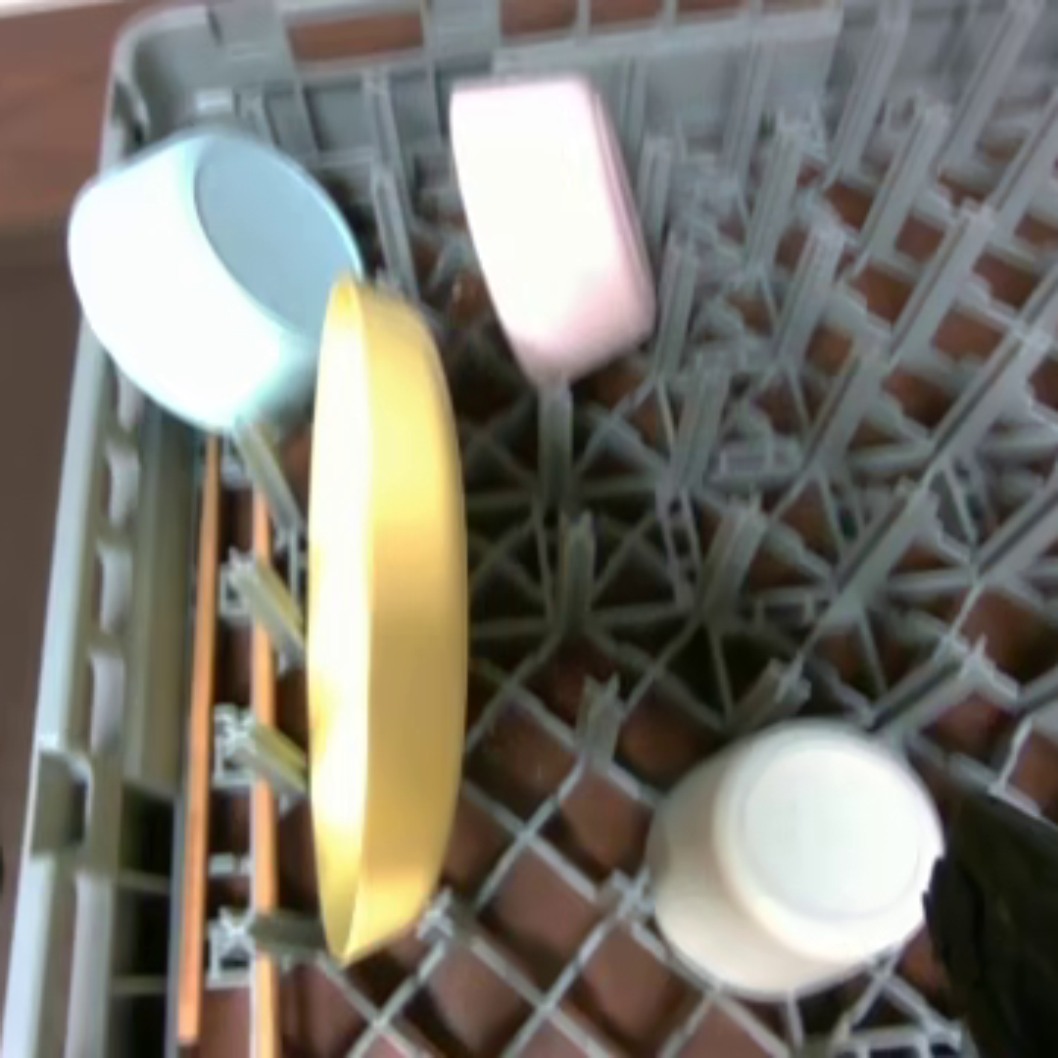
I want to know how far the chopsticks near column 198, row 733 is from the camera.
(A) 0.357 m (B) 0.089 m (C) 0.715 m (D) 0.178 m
(A)
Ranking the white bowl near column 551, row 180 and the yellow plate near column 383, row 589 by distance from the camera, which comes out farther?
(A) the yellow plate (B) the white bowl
(B)
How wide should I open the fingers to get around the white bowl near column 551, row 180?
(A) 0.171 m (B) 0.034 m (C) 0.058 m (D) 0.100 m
(C)
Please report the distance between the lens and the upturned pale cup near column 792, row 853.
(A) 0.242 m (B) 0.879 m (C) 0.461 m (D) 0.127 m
(A)
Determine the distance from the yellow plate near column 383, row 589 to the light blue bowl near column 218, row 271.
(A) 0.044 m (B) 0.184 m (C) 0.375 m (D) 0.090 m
(B)
